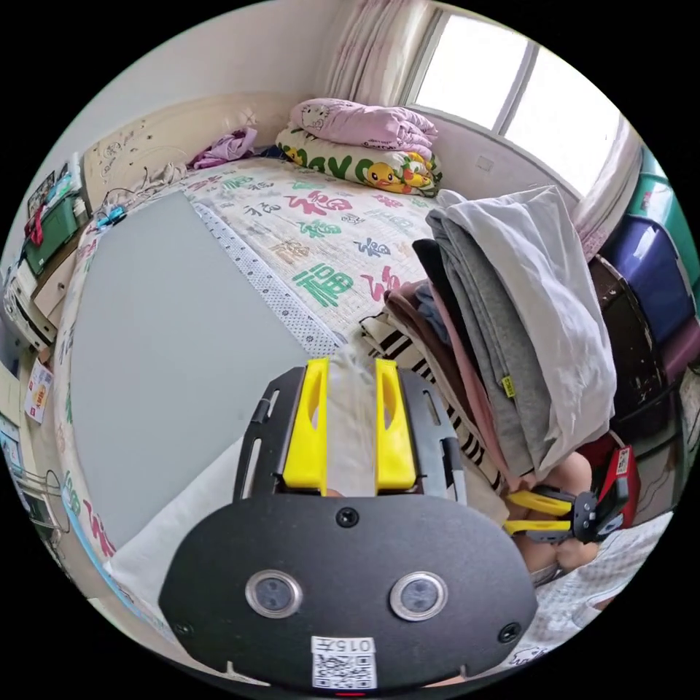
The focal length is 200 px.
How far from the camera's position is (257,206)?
1.637 feet

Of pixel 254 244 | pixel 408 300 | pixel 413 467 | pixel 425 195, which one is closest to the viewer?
pixel 413 467

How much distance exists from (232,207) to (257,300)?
48.2 centimetres

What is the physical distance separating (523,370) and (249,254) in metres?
0.51

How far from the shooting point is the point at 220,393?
0.22 m

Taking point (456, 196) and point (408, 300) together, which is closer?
point (456, 196)

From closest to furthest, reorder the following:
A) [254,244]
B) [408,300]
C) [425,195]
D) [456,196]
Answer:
[456,196], [408,300], [254,244], [425,195]

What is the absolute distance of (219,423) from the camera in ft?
0.66

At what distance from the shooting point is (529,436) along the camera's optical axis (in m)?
0.20

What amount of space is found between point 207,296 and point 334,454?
32.6 centimetres

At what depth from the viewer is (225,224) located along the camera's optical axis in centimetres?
42.2

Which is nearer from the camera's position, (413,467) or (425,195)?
(413,467)

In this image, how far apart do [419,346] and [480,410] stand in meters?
0.13

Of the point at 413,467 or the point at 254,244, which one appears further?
the point at 254,244

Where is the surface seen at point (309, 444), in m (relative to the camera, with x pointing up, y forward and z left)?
(-0.033, 0.072, 0.016)

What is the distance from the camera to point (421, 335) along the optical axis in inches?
11.91

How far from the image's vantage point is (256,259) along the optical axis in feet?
1.20

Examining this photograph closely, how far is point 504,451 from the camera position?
8.71 inches

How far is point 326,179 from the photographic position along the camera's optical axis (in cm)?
74.1

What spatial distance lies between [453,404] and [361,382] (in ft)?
0.50

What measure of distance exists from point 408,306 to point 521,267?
0.17 m

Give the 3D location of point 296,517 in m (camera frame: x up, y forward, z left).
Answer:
(-0.044, 0.044, 0.015)

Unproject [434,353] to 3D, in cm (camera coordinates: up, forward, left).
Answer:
(0.3, 29.8, -12.6)
